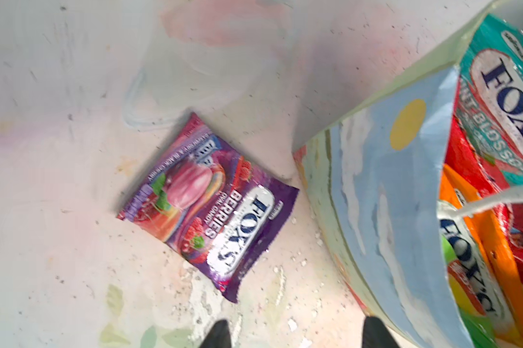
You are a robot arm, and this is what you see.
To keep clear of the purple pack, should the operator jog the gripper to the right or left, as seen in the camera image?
right
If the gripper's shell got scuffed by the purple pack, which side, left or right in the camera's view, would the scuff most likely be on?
left
